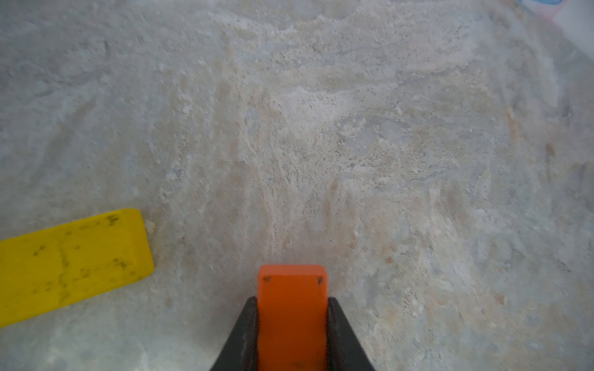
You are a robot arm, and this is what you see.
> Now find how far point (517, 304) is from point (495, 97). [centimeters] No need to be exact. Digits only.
15
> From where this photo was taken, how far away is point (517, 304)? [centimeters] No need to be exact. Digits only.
15
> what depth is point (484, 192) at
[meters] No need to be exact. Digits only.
0.15
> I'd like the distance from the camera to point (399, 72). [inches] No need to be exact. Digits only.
6
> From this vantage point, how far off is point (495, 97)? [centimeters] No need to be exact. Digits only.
16
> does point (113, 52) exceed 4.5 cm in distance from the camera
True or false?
true
